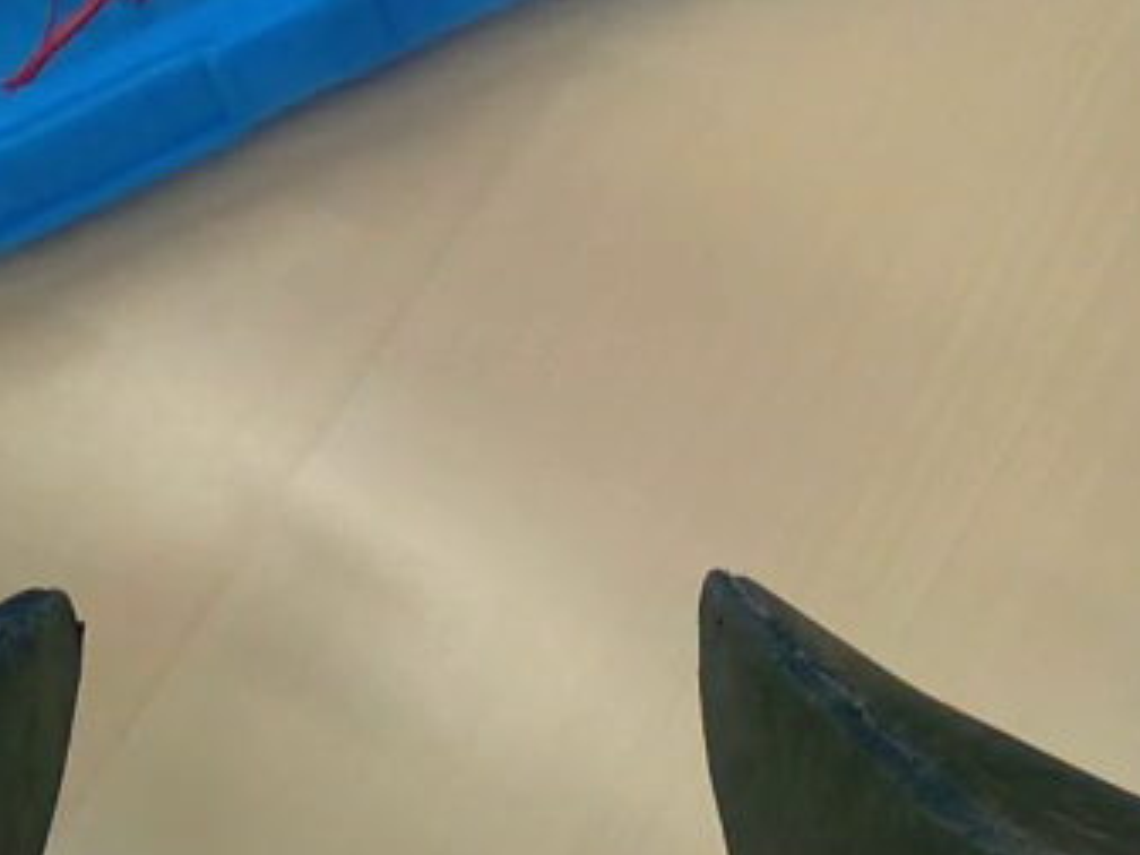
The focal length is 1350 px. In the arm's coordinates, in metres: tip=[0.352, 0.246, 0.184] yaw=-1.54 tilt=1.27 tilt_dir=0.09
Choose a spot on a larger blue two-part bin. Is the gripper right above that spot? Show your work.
Larger blue two-part bin: pixel (262, 15)
Going straight down, the gripper lands at: (549, 799)
Error right in the picture: about -0.049 m
Error up in the picture: about 0.165 m
Picture right, in the arm's axes = (cos(yaw), sin(yaw)) = (cos(-1.54), sin(-1.54)) = (0.031, -1.000)
Picture up, in the arm's axes = (-sin(yaw), cos(yaw)) = (1.000, 0.031)
Move = error right * picture right + error up * picture up = -0.049 * (0.031, -1.000) + 0.165 * (1.000, 0.031) = (0.163, 0.054) m
New position = tip + move = (0.352, 0.246) + (0.163, 0.054) = (0.515, 0.300) m
Length of the move = sqrt(0.163^2 + 0.054^2) = 0.172 m
Lined up (within 0.02 m)? 0.172 >= 0.02, so no
